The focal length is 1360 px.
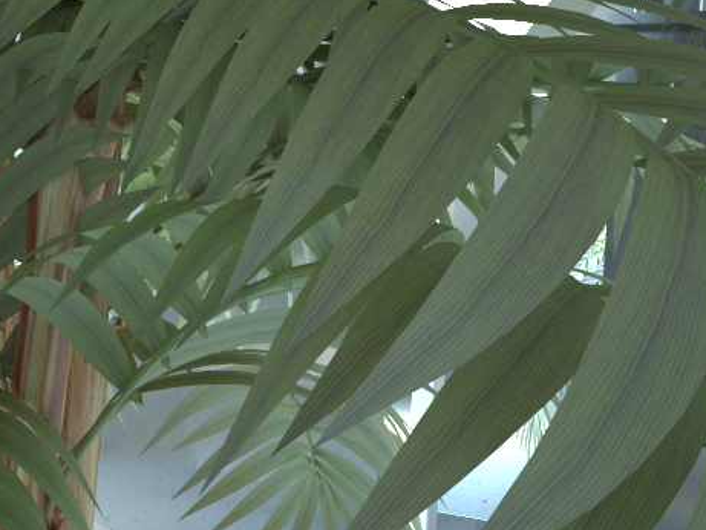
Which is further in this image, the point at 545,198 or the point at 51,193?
the point at 51,193

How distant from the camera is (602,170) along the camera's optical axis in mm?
210

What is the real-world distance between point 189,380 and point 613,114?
0.39 meters

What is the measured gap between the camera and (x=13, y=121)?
48 centimetres

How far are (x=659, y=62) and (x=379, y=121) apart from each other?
62mm

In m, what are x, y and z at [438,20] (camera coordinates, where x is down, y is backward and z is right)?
(-0.05, -0.26, 0.02)

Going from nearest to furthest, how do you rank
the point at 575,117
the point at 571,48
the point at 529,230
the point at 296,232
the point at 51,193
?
the point at 529,230, the point at 575,117, the point at 571,48, the point at 296,232, the point at 51,193

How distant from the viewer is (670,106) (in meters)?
0.25

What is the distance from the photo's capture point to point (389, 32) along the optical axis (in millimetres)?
248

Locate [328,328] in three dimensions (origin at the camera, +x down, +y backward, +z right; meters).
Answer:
(0.01, -0.27, 0.00)

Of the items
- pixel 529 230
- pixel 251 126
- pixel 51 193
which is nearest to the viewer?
pixel 529 230

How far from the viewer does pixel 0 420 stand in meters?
0.47

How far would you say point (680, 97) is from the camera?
9.8 inches

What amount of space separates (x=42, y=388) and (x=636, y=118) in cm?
25

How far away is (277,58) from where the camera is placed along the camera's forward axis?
0.24 m

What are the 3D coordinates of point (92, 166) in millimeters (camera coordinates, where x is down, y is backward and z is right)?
(-35, -482, -93)

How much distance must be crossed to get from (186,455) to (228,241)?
170cm

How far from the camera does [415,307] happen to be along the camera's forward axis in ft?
0.82

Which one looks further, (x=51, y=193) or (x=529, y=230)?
(x=51, y=193)

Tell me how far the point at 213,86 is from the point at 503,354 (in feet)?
0.81

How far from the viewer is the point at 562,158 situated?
21 centimetres

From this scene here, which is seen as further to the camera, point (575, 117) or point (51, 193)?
point (51, 193)

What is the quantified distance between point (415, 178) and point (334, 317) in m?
0.07
